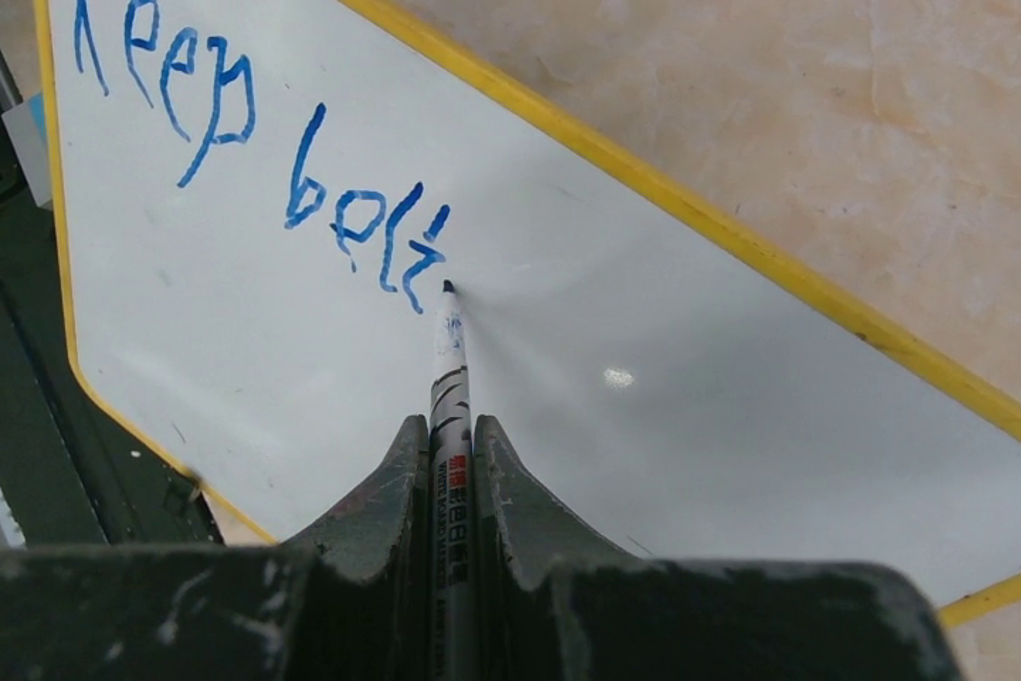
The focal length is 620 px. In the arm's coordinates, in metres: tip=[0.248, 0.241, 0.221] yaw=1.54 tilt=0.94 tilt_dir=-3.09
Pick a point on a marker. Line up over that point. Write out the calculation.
Marker: pixel (443, 447)
Going straight down, the gripper lands at: (506, 405)
Offset right in the image ≈ 0.001 m
Offset up in the image ≈ -0.001 m
Image right, in the arm's axes = (cos(yaw), sin(yaw)) = (cos(1.54), sin(1.54)) = (0.031, 1.000)
Image up, in the arm's axes = (-sin(yaw), cos(yaw)) = (-1.000, 0.031)
Move = offset right × image right + offset up × image up = 0.001 × (0.031, 1.000) + (-0.001) × (-1.000, 0.031) = (0.001, 0.001) m
Goal = tip + move = (0.248, 0.241) + (0.001, 0.001) = (0.249, 0.242) m
Length of the move = √(0.001² + 0.001²) = 0.001 m
Lined up before the move (within 0.02 m)? 0.001 < 0.02, so yes
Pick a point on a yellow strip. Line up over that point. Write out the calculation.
Yellow strip: pixel (689, 209)
Going straight down, the gripper lands at: (506, 405)
Offset right in the image ≈ 0.055 m
Offset up in the image ≈ 0.053 m
Image right, in the arm's axes = (cos(yaw), sin(yaw)) = (cos(1.54), sin(1.54)) = (0.031, 1.000)
Image up, in the arm's axes = (-sin(yaw), cos(yaw)) = (-1.000, 0.031)
Move = offset right × image right + offset up × image up = 0.055 × (0.031, 1.000) + 0.053 × (-1.000, 0.031) = (-0.051, 0.057) m
Goal = tip + move = (0.248, 0.241) + (-0.051, 0.057) = (0.197, 0.298) m
Length of the move = √((-0.051)² + 0.057²) = 0.076 m
Lined up before the move (within 0.02 m)? 0.076 ≥ 0.02, so no
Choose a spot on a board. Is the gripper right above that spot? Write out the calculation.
Board: pixel (297, 176)
Going straight down, the gripper lands at: (506, 405)
Offset right in the image ≈ -0.057 m
Offset up in the image ≈ 0.078 m
Image right, in the arm's axes = (cos(yaw), sin(yaw)) = (cos(1.54), sin(1.54)) = (0.031, 1.000)
Image up, in the arm's axes = (-sin(yaw), cos(yaw)) = (-1.000, 0.031)
Move = offset right × image right + offset up × image up = -0.057 × (0.031, 1.000) + 0.078 × (-1.000, 0.031) = (-0.080, -0.055) m
Goal = tip + move = (0.248, 0.241) + (-0.080, -0.055) = (0.168, 0.186) m
Length of the move = √((-0.080)² + (-0.055)²) = 0.097 m
Lined up (within 0.02 m)? 0.097 ≥ 0.02, so no
